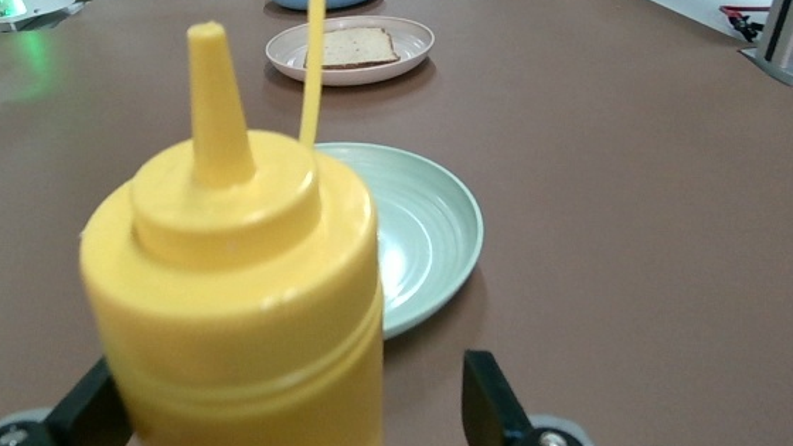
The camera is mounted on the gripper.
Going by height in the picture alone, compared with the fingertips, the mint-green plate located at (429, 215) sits higher.
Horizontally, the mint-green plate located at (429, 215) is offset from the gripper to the right.
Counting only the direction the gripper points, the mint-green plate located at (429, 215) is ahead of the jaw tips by 21 centimetres.
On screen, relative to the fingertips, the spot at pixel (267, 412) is lower.
